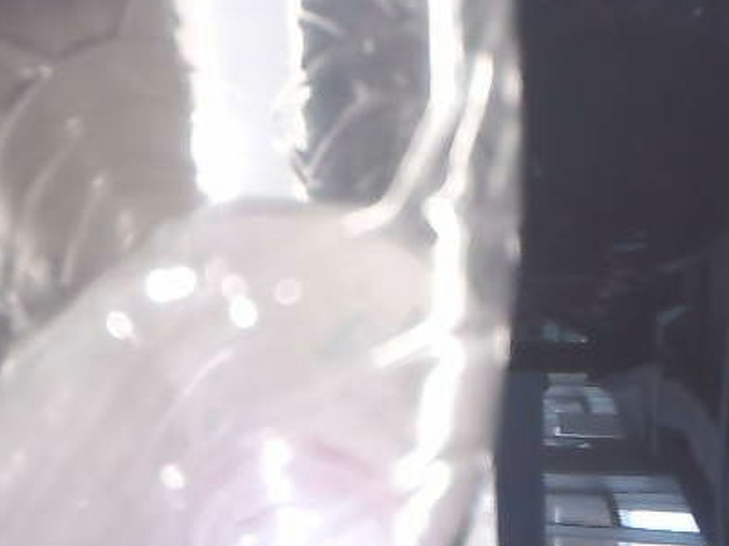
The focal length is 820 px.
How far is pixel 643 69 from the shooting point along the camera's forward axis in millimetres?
455

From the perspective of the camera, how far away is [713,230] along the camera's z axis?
1.504 feet

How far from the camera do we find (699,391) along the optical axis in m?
0.459

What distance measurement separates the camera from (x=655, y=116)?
0.457 metres

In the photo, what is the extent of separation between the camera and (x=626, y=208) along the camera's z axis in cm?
46.6

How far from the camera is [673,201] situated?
0.461m
